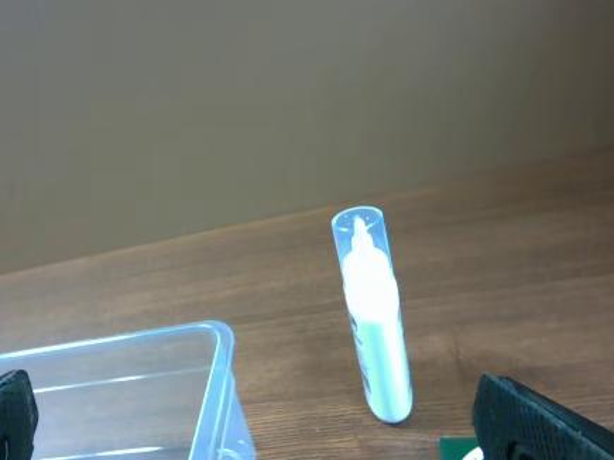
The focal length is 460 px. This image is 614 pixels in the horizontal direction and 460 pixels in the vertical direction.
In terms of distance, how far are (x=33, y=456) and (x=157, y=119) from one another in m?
0.395

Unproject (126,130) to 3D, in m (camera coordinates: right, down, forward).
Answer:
(-0.236, -0.130, 0.577)

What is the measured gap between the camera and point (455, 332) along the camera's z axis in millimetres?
368

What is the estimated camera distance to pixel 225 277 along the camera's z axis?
0.522 m

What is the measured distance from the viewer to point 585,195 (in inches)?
19.93

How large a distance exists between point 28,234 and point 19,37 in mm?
282

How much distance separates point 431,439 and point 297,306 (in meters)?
0.184

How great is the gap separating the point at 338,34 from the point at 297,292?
0.972ft

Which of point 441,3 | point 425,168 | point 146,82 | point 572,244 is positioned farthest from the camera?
point 425,168

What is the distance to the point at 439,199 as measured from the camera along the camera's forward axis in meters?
0.572

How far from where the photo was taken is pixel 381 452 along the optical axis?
0.288 metres

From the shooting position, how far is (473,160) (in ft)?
1.958

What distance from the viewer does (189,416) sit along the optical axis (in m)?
0.315

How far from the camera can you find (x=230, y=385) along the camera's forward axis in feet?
0.837

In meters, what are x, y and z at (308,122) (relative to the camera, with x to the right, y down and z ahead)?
(0.001, -0.135, 0.573)

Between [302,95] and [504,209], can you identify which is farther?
[302,95]

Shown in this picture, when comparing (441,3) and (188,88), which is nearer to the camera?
(441,3)

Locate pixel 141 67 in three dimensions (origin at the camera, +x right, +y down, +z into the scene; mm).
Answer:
(-201, -199, 540)

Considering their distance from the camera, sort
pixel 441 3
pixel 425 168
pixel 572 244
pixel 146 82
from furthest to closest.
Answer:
1. pixel 425 168
2. pixel 146 82
3. pixel 441 3
4. pixel 572 244

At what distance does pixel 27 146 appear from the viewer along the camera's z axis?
0.587 metres

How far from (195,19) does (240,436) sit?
44.9cm

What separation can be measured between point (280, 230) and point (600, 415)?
0.389 metres

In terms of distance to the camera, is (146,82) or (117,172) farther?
(117,172)
